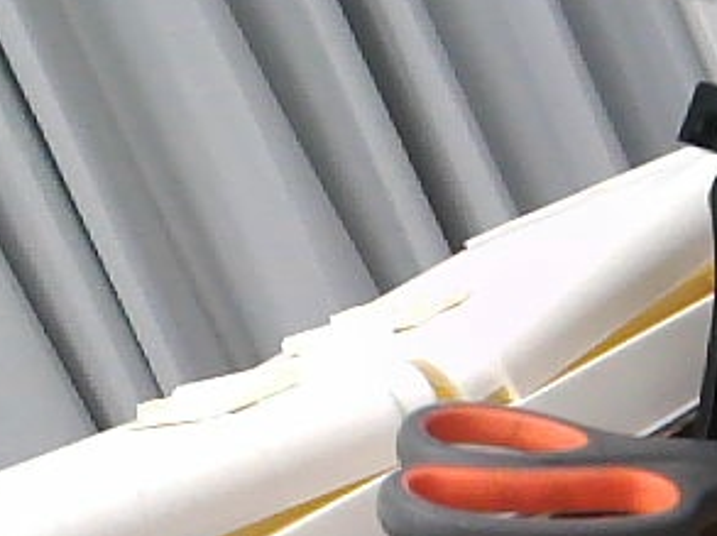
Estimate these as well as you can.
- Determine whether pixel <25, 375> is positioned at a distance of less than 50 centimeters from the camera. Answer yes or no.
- no
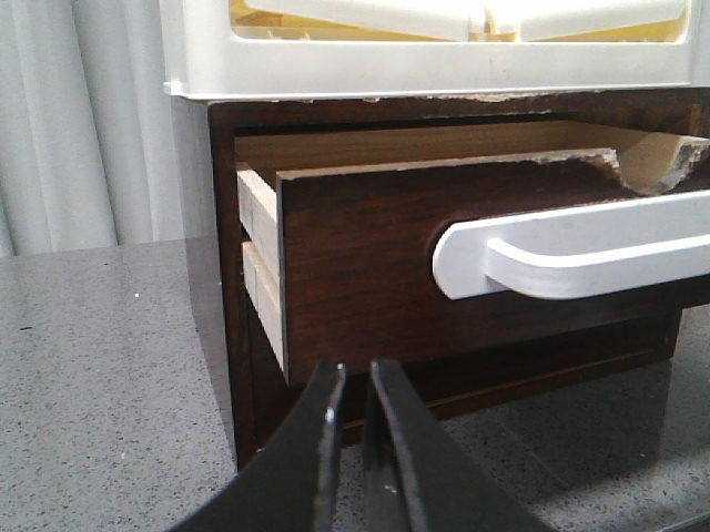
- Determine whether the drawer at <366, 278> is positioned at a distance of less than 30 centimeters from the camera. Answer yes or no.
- yes
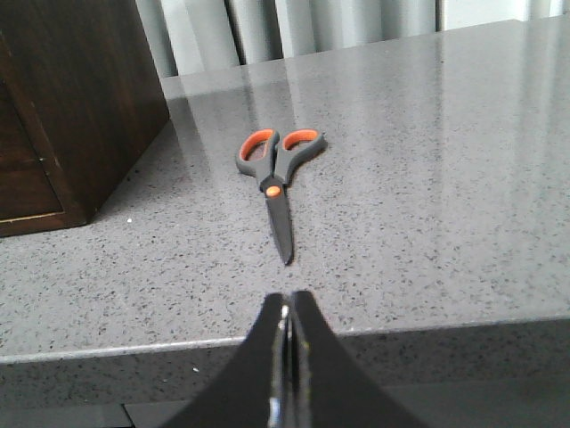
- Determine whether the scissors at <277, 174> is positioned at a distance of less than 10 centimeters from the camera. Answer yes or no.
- no
